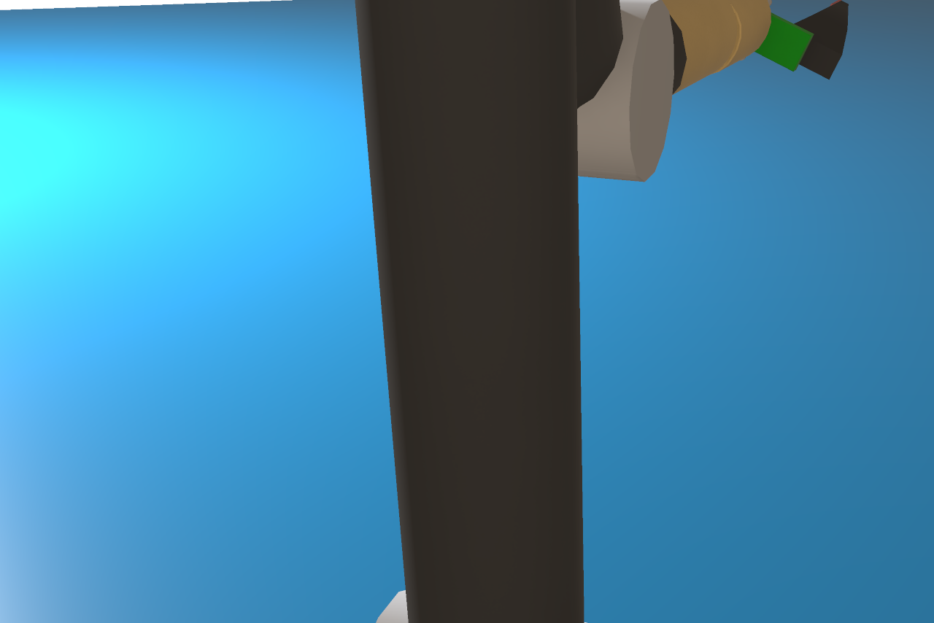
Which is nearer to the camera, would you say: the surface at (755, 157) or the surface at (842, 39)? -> The surface at (842, 39)
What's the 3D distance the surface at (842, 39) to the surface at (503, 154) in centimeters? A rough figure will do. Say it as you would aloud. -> Forty-four centimetres
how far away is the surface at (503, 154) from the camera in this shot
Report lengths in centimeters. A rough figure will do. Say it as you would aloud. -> Thirty centimetres
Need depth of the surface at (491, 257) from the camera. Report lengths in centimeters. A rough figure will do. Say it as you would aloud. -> Thirty-one centimetres
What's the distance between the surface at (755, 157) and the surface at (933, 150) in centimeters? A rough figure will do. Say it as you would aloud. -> Twenty-one centimetres
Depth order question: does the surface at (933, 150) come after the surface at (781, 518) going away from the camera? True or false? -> True
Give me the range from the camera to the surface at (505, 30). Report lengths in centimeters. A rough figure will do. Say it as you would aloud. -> Twenty-nine centimetres
